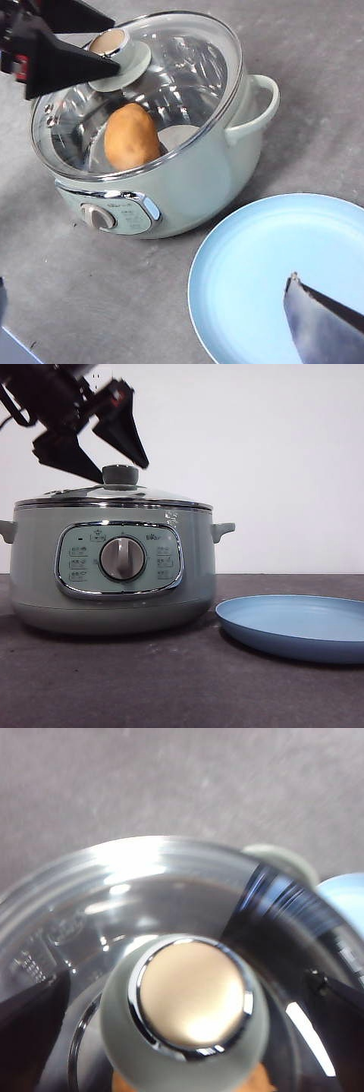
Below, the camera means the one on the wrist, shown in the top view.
Q1. Is the plate at pixel x=255, y=283 located at the right of the gripper, in this picture?
1: No
2: Yes
A1. 2

Q2. With 40 cm more along my pointing direction, would I still be short of the plate at pixel x=255, y=283?
1: No
2: Yes
A2. 1

